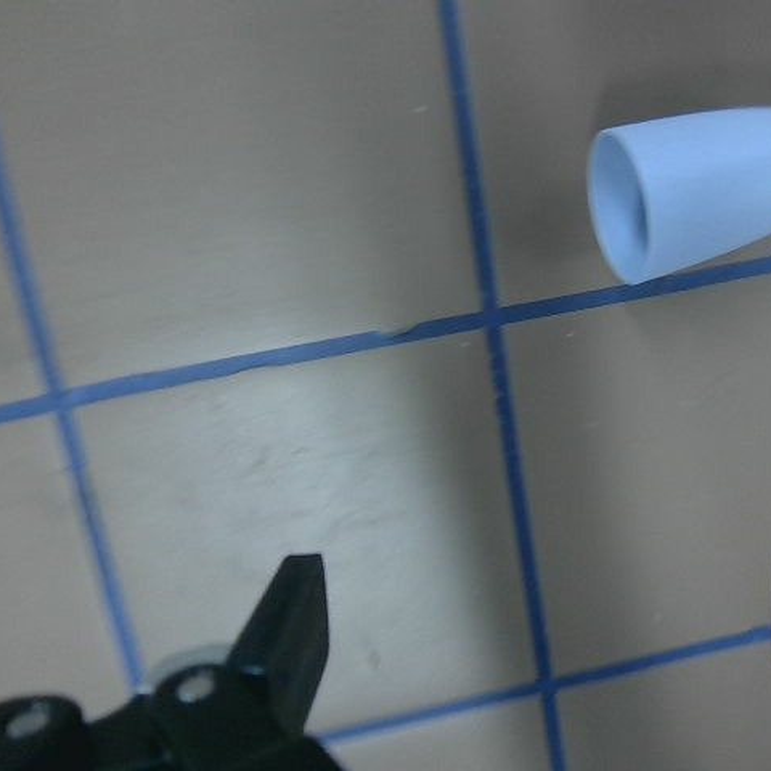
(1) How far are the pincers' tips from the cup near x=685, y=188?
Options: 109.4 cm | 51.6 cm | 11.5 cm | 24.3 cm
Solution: 24.3 cm
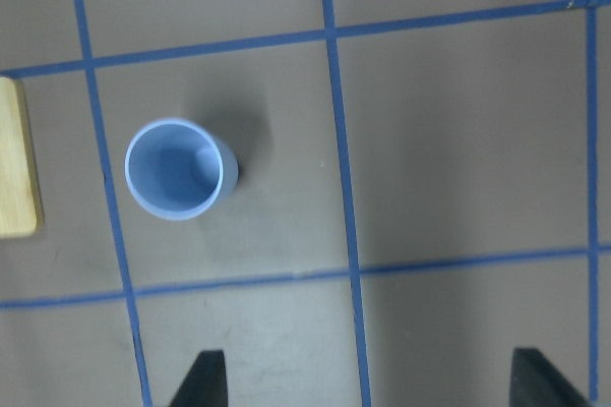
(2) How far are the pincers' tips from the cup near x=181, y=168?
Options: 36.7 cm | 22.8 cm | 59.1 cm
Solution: 36.7 cm
